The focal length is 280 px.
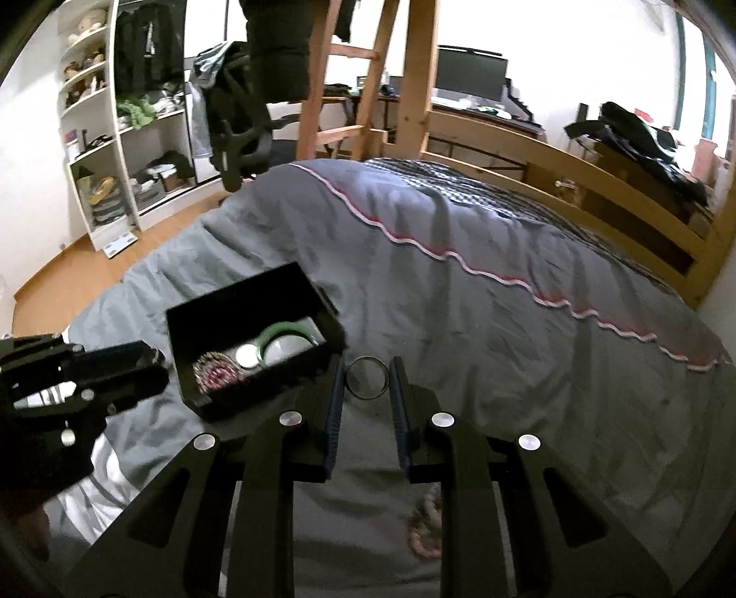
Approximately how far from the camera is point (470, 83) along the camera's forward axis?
1.34 metres

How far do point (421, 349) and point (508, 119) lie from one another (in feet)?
5.25

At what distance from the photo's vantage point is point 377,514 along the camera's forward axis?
19.3 cm

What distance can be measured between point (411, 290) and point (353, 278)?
81 millimetres

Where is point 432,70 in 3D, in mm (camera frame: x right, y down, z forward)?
(193, -687, 640)

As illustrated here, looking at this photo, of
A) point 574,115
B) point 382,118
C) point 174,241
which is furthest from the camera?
point 382,118

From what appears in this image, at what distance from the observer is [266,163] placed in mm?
1304

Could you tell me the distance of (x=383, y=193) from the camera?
1.747ft

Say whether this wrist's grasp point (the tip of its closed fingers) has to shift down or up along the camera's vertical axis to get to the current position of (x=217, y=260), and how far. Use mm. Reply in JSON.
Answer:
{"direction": "up", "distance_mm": 88}

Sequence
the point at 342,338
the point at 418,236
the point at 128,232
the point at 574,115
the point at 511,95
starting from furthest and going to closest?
the point at 128,232 > the point at 511,95 > the point at 574,115 > the point at 418,236 > the point at 342,338

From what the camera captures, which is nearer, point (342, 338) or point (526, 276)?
point (342, 338)

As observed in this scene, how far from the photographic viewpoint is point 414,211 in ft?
1.70

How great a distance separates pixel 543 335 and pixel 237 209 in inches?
18.04

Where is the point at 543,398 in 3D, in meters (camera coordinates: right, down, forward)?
(0.199, 0.114, 0.265)

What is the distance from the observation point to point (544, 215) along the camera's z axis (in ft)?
2.09

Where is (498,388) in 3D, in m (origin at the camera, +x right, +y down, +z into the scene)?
(0.143, 0.099, 0.280)

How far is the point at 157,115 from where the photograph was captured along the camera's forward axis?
1273 mm

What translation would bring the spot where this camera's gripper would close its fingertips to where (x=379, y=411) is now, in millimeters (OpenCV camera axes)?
(11, 80, 149)

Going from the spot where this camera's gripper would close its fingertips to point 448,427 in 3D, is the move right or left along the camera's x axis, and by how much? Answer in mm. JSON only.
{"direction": "right", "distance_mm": 22}

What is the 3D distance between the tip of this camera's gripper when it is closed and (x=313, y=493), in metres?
0.16

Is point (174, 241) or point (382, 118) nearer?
point (174, 241)

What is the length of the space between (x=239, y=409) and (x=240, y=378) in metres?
0.06

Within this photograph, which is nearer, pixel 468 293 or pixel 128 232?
pixel 468 293

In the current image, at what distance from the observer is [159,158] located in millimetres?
1730

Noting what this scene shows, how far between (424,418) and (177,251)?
400 mm

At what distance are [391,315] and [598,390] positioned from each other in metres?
0.29

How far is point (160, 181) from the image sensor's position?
5.286ft
